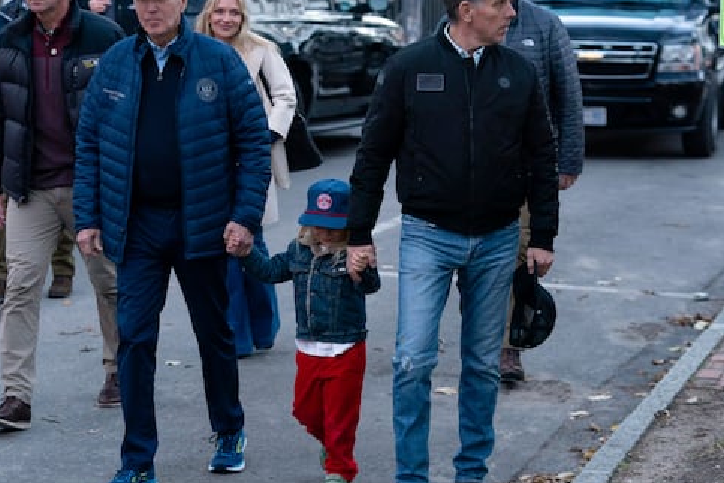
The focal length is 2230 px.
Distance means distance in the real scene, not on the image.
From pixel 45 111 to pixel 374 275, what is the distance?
6.95ft

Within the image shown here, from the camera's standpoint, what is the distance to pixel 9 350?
9152mm

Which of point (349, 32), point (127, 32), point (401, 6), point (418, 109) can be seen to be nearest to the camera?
point (418, 109)

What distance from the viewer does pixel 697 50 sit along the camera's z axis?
2067 cm

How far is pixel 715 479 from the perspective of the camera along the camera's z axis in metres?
8.15

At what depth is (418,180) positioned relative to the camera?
24.3 feet

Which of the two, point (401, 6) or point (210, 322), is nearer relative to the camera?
point (210, 322)

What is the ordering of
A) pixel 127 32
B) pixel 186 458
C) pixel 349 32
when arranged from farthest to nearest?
1. pixel 349 32
2. pixel 127 32
3. pixel 186 458

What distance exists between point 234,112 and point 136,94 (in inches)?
15.0

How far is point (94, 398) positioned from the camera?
9.89 metres

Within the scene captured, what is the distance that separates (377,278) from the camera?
7653 millimetres

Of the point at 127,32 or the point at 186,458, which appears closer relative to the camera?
the point at 186,458

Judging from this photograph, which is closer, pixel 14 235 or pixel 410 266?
pixel 410 266

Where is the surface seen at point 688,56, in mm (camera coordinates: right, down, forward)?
(3012, -1710, 20588)

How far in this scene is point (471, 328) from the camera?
7.70 metres

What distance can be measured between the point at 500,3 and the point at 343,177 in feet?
38.5

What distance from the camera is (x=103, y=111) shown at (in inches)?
311

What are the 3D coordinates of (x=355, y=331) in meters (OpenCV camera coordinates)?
(-0.02, 0.32, 7.93)

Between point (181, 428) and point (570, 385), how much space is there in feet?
6.88

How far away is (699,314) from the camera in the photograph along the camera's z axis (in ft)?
41.0

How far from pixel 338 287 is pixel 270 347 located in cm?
319

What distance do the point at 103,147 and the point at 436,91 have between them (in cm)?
130

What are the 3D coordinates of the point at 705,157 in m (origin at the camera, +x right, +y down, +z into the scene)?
(3.26, -0.80, 21.24)
